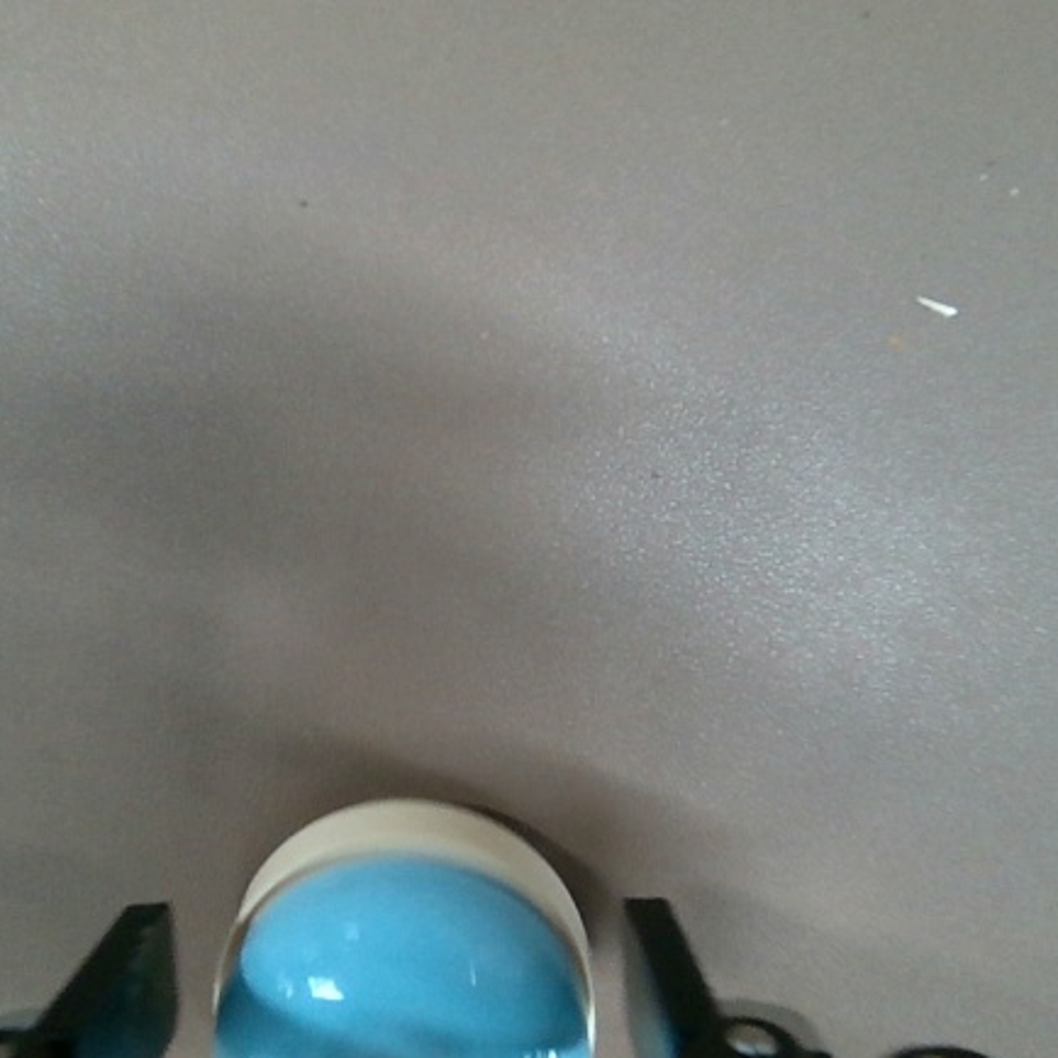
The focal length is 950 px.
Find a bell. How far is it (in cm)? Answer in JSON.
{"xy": [405, 1000], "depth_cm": 13.1}
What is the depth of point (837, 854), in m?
0.160
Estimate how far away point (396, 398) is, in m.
0.155
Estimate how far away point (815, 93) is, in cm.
14.6
